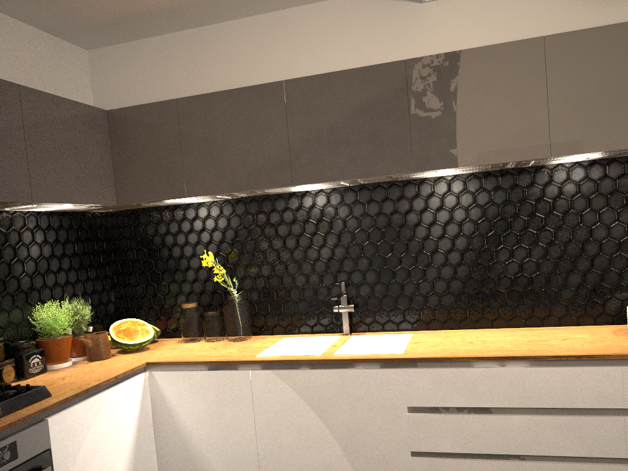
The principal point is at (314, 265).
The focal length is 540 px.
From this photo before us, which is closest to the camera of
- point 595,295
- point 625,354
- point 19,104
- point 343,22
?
point 625,354

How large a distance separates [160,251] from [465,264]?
5.98 ft

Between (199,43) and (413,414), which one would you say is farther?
(199,43)

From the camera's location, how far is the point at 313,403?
2532 mm

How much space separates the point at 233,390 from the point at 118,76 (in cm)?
209

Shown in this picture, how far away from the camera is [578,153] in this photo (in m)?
2.37

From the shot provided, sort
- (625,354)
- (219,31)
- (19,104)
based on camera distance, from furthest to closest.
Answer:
(219,31), (19,104), (625,354)

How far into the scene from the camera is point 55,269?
119 inches

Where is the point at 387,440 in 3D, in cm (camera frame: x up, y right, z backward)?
(-79, 33, -245)

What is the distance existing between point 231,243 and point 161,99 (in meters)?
0.98

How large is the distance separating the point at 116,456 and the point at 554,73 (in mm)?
2603

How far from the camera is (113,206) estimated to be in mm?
3154

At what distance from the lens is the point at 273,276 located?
3170 mm

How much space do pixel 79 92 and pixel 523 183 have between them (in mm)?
2632

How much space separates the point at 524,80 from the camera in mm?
2400

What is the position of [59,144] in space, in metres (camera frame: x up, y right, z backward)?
(0.59, -1.23, -2.63)

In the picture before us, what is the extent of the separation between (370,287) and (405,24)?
1410mm

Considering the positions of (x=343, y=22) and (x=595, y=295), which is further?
(x=343, y=22)

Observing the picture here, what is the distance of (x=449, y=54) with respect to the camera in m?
2.48

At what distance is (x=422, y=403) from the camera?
239 centimetres

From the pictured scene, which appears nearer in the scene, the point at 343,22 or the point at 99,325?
the point at 343,22

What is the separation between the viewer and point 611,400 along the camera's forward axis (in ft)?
7.15

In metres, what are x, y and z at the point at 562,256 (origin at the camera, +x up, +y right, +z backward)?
(0.05, 1.25, -2.73)
